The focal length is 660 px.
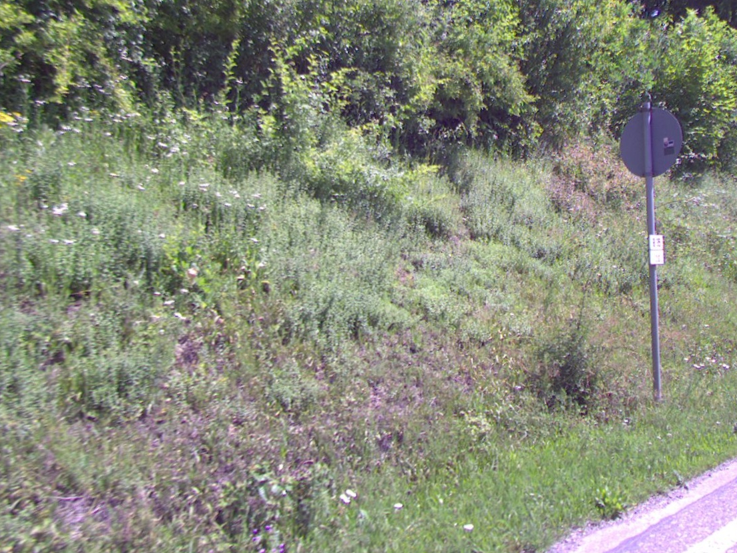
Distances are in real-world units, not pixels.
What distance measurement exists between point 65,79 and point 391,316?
3610 mm

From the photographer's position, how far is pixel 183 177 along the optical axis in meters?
5.27

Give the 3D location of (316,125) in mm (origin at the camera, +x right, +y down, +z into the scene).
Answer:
(-575, -1598, 7213)

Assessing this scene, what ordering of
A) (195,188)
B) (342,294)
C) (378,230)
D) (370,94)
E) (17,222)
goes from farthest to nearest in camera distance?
(370,94) > (378,230) > (195,188) > (342,294) > (17,222)

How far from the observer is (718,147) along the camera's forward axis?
48.2 ft

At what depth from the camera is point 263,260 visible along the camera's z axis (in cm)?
505

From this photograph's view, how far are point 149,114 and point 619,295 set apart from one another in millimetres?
5420

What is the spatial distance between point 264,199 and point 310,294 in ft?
3.97

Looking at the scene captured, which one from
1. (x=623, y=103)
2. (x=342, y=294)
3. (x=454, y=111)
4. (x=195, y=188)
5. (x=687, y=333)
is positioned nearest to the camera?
(x=342, y=294)

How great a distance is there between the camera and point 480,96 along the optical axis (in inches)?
369

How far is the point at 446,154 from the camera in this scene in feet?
28.8

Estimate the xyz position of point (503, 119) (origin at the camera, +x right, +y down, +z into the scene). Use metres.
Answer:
(2.25, -2.52, 10.90)

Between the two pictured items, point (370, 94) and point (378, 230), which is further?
point (370, 94)

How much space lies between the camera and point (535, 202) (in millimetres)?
8527

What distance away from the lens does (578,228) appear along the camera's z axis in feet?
27.6

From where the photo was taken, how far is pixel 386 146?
25.3 feet

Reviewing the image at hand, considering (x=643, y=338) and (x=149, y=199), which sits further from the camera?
(x=643, y=338)

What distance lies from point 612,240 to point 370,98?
3613 millimetres

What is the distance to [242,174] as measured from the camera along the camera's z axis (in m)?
6.15

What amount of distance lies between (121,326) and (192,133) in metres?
2.65

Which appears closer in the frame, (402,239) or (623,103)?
(402,239)

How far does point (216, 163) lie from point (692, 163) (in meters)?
11.0

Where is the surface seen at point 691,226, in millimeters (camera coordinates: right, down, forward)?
(5154, -761, 10399)
